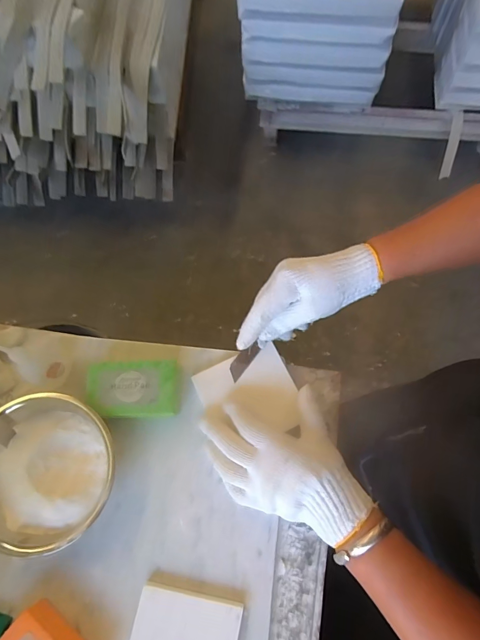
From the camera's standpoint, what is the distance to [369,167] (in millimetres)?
1634

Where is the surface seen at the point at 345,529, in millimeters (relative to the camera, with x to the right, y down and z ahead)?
(93, 187, 274)

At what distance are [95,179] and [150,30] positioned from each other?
47.4 centimetres

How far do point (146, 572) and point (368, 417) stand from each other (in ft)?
1.125

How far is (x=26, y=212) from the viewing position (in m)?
1.430

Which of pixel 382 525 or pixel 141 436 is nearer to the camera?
pixel 382 525

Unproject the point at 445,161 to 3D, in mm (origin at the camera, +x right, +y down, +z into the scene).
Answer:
(820, -601, 1461)

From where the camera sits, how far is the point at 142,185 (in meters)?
1.321

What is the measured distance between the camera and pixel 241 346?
37.5 cm

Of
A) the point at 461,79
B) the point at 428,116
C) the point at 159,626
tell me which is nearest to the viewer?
the point at 159,626

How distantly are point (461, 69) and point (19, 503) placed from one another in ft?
5.217

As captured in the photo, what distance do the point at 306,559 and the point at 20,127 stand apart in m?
1.375

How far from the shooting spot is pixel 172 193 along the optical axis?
4.444ft

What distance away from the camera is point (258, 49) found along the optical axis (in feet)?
4.267

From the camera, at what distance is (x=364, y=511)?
0.278m

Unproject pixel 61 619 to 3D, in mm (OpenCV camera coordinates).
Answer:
(-174, 293, 301)

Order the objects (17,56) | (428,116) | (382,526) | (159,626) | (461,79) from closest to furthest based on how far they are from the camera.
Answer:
(382,526) → (159,626) → (17,56) → (461,79) → (428,116)

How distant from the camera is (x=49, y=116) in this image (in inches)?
45.48

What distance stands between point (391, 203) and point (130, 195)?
1.013 meters

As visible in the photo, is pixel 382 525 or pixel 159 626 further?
pixel 159 626

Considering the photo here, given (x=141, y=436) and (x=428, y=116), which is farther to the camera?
(x=428, y=116)

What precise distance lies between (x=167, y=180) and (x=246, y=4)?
1.763ft

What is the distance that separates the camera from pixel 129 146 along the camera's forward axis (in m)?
1.223
